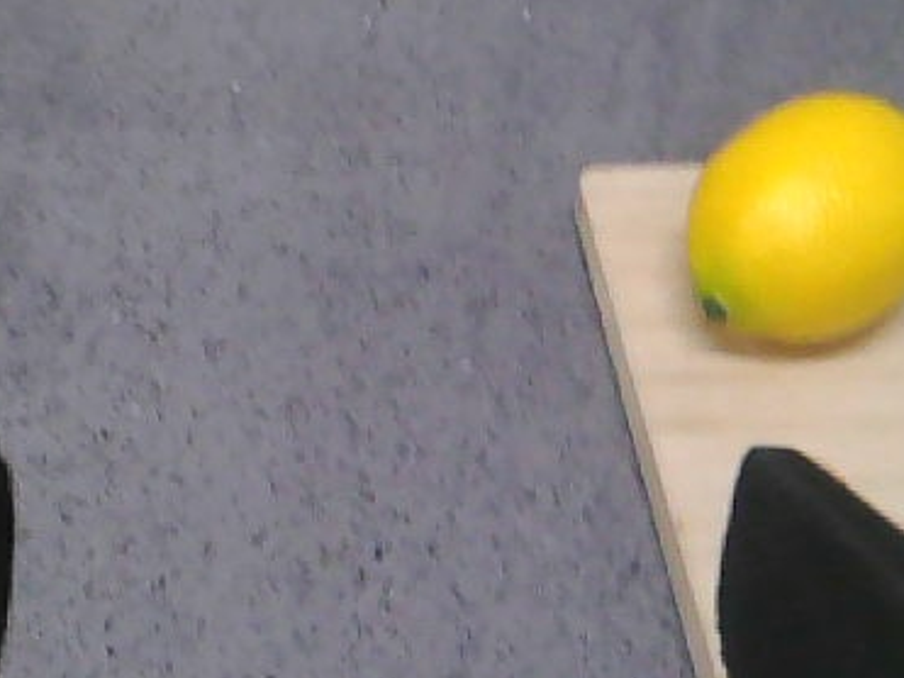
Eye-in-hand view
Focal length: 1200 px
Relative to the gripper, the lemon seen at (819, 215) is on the right.
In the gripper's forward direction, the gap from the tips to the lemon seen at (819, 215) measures 8.1 inches.
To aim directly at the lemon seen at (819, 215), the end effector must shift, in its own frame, down.
